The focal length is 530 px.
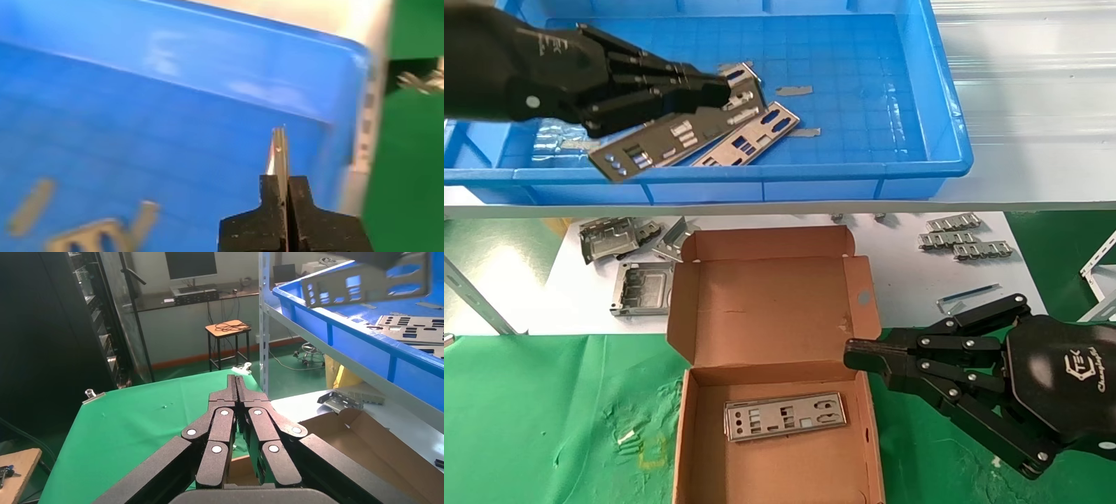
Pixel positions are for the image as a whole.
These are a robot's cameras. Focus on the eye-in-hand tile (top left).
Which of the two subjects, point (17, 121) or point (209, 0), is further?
point (209, 0)

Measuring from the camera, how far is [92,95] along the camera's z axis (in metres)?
0.43

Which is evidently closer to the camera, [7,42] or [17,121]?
[17,121]

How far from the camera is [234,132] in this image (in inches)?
15.79

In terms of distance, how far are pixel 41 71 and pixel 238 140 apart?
0.18 metres

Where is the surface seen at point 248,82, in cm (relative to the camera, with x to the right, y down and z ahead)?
(2.1, -3.3, 41.7)

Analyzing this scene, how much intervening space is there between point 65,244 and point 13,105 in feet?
0.47

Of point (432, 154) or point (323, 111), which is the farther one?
point (432, 154)

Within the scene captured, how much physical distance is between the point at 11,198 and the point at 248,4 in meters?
0.30

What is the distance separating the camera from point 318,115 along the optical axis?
1.349 ft

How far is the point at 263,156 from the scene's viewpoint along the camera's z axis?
15.10 inches

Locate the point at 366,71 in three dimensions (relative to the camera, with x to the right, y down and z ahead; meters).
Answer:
(0.096, -0.036, 0.354)

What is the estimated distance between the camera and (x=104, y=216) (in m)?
0.34

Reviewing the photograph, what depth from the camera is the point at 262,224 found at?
13.4cm

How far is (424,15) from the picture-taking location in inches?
49.11

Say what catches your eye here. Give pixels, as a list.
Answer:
- plate [281,154]

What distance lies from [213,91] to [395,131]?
44.1 centimetres

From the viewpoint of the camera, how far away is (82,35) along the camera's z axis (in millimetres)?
446
